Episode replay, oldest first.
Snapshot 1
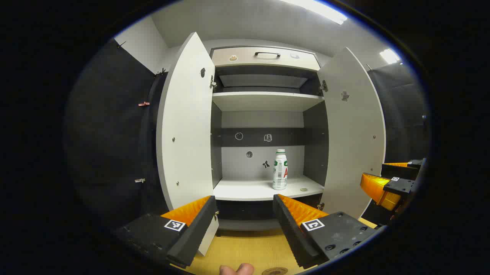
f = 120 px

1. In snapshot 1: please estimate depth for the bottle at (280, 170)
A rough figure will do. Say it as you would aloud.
forty-nine centimetres
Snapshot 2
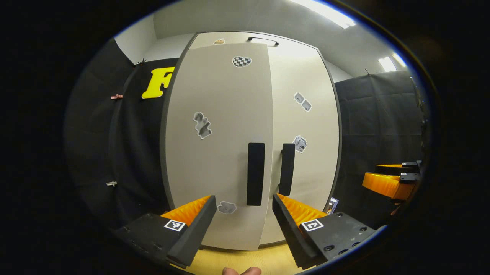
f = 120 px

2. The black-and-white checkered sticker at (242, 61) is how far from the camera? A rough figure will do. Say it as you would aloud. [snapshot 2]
twenty-four centimetres
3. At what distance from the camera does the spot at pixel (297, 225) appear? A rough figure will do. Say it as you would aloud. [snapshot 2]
seven centimetres
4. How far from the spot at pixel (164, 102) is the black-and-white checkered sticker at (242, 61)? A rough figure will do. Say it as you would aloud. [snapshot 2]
twenty-two centimetres
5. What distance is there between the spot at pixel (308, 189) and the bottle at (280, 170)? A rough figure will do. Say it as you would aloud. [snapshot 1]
seventeen centimetres
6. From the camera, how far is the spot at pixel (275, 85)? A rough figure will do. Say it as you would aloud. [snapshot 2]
twenty-eight centimetres
